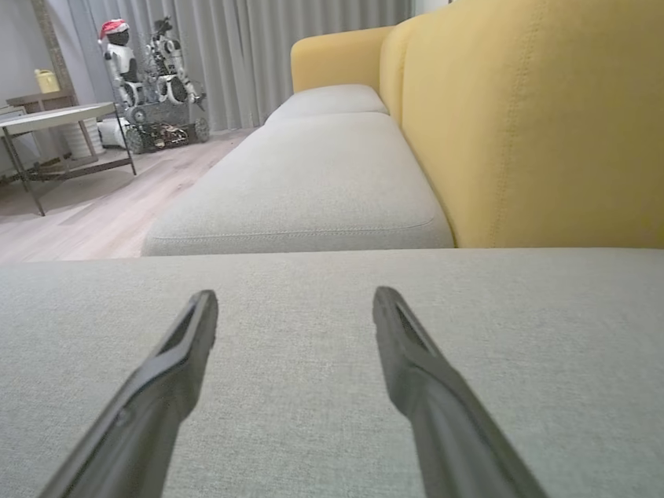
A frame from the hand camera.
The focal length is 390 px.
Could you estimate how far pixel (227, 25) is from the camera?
Roughly 340 centimetres.
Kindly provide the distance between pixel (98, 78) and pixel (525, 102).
Roughly 423 centimetres.
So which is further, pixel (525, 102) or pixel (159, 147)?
Pixel (159, 147).
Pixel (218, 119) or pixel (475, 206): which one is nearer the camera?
Pixel (475, 206).
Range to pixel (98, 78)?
Roughly 358 centimetres.
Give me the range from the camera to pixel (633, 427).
Roughly 24 centimetres.
